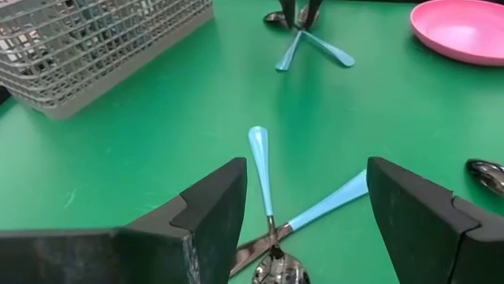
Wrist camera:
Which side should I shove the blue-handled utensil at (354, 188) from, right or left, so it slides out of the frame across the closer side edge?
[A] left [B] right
A
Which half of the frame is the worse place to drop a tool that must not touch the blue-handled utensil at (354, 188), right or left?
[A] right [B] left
A
